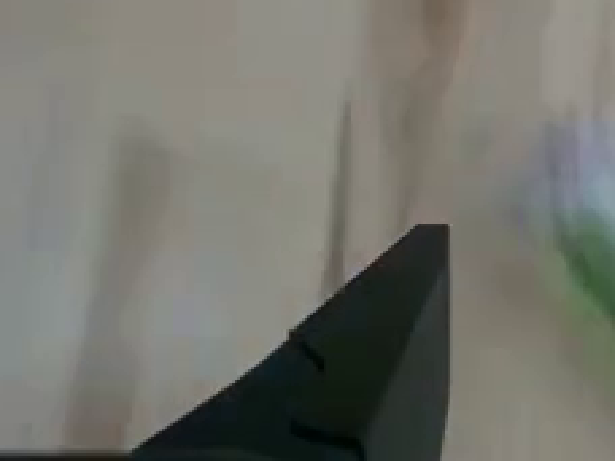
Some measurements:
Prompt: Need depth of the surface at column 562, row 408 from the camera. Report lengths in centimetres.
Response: 17.9 centimeters

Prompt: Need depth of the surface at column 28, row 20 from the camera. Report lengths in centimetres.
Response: 18.7 centimeters

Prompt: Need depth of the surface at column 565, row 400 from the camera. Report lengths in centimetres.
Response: 17.9 centimeters

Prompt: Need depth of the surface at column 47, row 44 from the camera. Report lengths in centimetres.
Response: 18.6 centimeters

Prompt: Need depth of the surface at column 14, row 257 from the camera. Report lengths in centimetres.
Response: 18.1 centimeters

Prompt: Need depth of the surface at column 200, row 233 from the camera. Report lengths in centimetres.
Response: 18.2 centimeters

